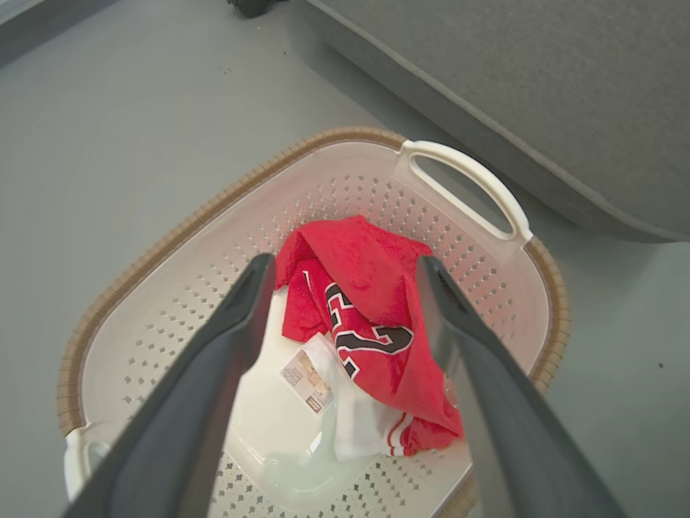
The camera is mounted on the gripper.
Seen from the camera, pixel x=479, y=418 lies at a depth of 6.8 cm.
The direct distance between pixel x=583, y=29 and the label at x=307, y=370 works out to 34.9 cm.
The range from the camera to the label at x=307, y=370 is 35.0 cm.
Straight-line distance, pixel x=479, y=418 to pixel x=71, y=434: 22.0 cm.
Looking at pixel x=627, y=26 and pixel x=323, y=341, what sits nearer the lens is pixel x=627, y=26.
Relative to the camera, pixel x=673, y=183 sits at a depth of 24.9 cm.
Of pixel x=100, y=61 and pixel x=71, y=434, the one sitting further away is pixel x=100, y=61.
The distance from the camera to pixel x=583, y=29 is 22.1 cm.
